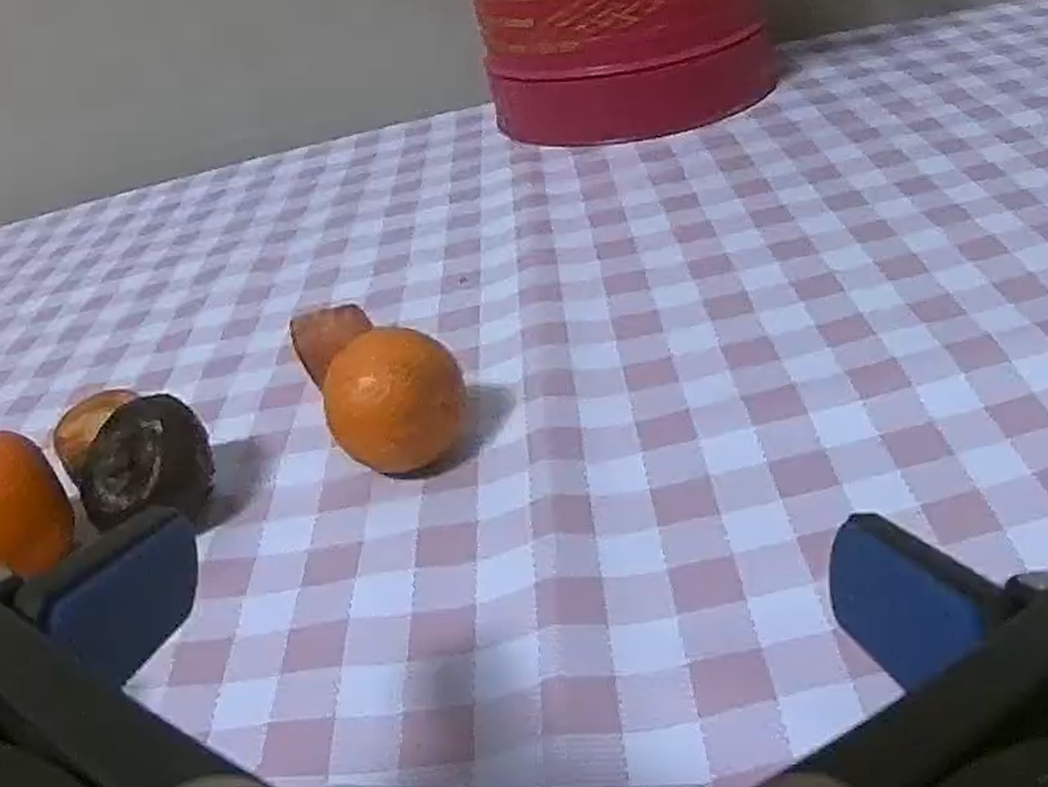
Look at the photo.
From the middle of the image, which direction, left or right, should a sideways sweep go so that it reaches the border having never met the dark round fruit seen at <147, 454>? right
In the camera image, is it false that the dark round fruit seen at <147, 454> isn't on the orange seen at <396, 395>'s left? yes
